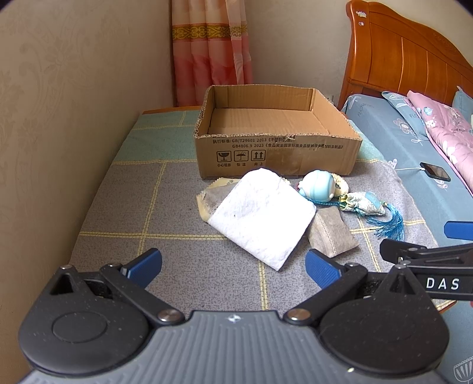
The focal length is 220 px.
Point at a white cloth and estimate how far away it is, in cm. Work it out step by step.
Position in the image: (263, 215)
Edge pixels: (231, 191), (299, 239)
Span in pixels = √((299 − 231)² + (239 − 191)²) = 83 px
True span ≈ 10.1 cm
Distance = focal length × true span ÷ span in pixels = 220 × 10.1 ÷ 83 = 26.8 cm
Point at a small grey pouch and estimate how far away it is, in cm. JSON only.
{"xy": [330, 236], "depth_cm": 25.0}
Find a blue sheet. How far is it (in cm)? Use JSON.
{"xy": [380, 127], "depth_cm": 80.1}
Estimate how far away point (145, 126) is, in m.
0.475
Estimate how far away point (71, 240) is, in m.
0.268
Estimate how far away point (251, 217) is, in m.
0.262
